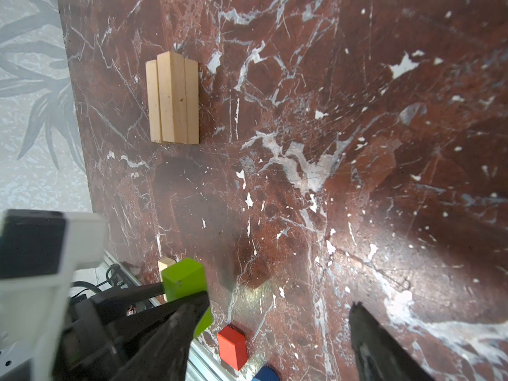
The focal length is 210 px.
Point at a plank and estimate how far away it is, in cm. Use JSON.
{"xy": [170, 61], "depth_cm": 19.3}
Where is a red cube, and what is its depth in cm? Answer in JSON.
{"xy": [231, 340], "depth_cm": 23.4}
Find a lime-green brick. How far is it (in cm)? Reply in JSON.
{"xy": [185, 281], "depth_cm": 19.3}
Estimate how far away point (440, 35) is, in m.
0.102
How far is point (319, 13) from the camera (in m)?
0.134
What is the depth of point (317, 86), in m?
0.143
